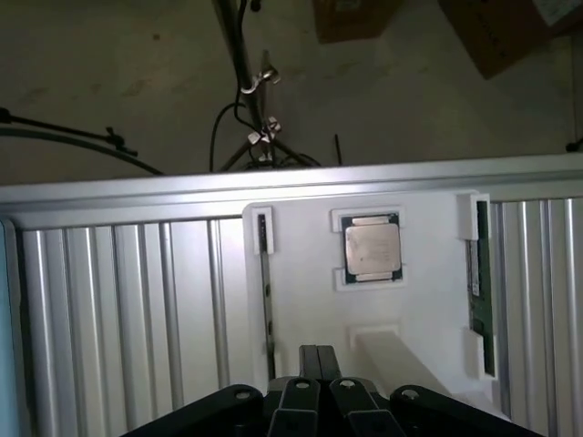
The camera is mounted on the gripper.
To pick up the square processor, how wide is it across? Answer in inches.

Edge to edge, the square processor spans 1.7in.

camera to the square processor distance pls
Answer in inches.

Judging by eye, the square processor is 11.0in from the camera.

